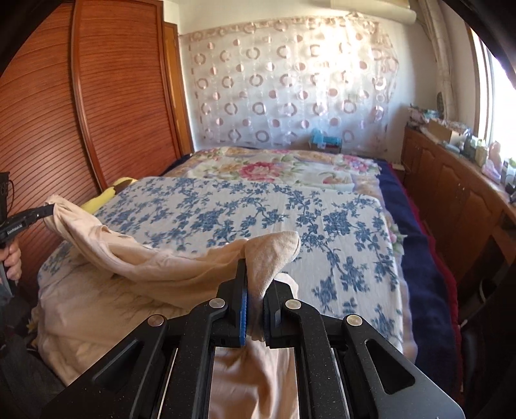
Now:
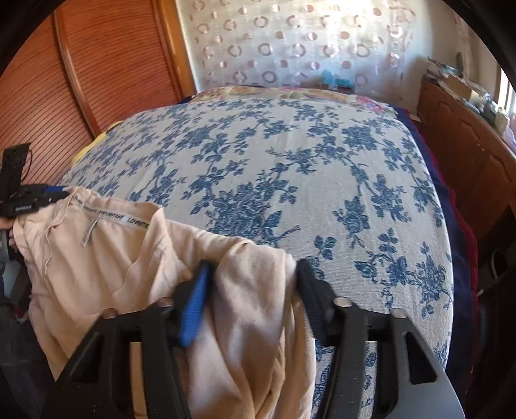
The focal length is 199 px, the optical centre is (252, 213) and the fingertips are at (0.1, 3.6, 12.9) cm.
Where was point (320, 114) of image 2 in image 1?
[307, 201]
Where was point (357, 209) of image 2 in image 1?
[329, 286]
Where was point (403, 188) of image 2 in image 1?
[366, 265]
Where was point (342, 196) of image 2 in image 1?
[319, 277]
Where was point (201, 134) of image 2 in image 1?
[211, 218]
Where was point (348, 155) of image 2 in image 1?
[326, 242]
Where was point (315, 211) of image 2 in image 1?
[299, 290]
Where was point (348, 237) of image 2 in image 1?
[321, 306]
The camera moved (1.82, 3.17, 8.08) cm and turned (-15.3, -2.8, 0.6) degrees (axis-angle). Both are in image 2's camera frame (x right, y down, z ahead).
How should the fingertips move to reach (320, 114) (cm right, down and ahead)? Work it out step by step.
Same point in image 1: (307, 201)
Lens distortion: too large to triangulate
Depth ≈ 26.9 cm
Right of the camera ≈ 10.6 cm
Down from the camera ≈ -15.4 cm
Offset = (right, down, depth) - fingertips = (10.6, -15.4, 26.9) - (0.1, 3.6, 12.9) = (10.5, -19.0, 14.0) cm
Between the fingers? no
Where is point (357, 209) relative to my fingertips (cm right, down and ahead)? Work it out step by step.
Same point in image 1: (329, 286)
Lens distortion: large, but it mostly cancels out here
Corrected for the turn = (329, 286) rotated by (15.3, 2.8, -0.6) degrees = (336, 230)
Parallax in x = 336 - 357 = -21 px
Pixels from centre = 336 - 252 = 84 px
Depth = (focal length × move right - pixels from centre × move ahead) / parallax = (199 × 1.82 - 84 × 8.08) / (-21) = (362.18 - 678.72) / (-21) = -316.54 / (-21) = 15.1 cm
Right of the camera ≈ 8.8 cm
Down from the camera ≈ -0.4 cm
Offset = (right, down, depth) - fingertips = (8.8, -0.4, 15.1) - (0.1, 3.6, 12.9) = (8.7, -4.0, 2.2) cm
Between the fingers? no
